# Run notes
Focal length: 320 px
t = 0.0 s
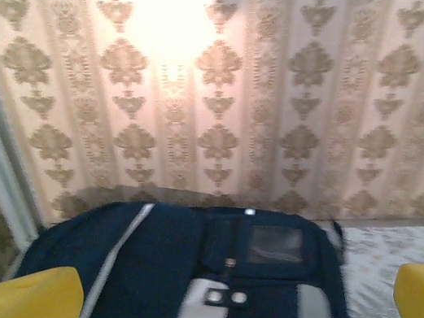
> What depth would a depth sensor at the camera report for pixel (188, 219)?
About 0.524 m.
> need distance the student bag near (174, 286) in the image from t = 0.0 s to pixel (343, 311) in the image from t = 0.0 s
The distance is about 0.213 m.
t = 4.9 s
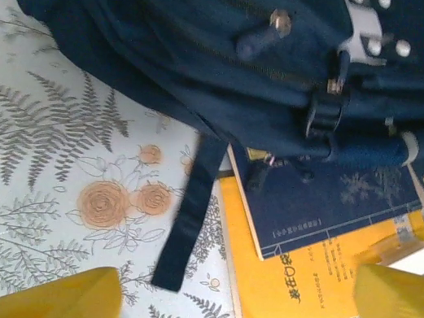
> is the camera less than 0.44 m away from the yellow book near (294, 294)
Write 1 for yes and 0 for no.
1
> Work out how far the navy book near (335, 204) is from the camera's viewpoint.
Around 0.282 m.
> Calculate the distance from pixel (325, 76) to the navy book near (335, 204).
Roughly 0.117 m in a straight line.
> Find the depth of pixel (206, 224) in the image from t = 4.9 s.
0.285 m from the camera.
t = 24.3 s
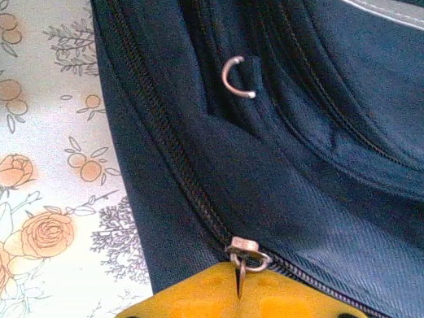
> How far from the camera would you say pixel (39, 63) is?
I'd say 0.185 m.
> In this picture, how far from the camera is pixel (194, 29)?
Looks like 0.135 m.
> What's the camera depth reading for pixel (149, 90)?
Estimated at 0.132 m.
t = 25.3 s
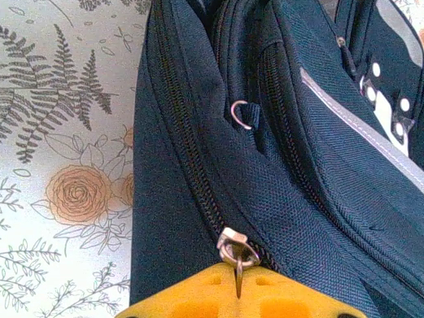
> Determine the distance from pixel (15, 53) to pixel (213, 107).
roughly 0.172 m
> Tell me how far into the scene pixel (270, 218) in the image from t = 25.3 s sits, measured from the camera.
0.096 m from the camera.
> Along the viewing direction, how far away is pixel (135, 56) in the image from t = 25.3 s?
It's 0.256 m away.
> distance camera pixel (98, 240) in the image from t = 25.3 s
0.219 m, roughly.
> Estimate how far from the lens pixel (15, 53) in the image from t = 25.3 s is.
Maybe 0.216 m.
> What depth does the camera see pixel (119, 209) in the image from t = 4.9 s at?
That's 0.271 m.
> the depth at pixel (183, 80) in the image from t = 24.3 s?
The camera is 0.124 m from pixel (183, 80) in the image from t = 24.3 s.
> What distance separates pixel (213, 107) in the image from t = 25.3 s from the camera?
0.116 m or so.
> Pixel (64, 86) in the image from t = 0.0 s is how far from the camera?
About 0.503 m from the camera.
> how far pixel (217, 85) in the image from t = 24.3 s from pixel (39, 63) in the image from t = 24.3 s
Just about 0.116 m.
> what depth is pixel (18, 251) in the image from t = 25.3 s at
About 0.198 m from the camera.
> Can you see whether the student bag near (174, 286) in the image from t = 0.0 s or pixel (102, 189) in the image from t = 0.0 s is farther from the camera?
Farther: pixel (102, 189) in the image from t = 0.0 s
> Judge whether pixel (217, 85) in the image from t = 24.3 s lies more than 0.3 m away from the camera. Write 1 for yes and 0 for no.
0
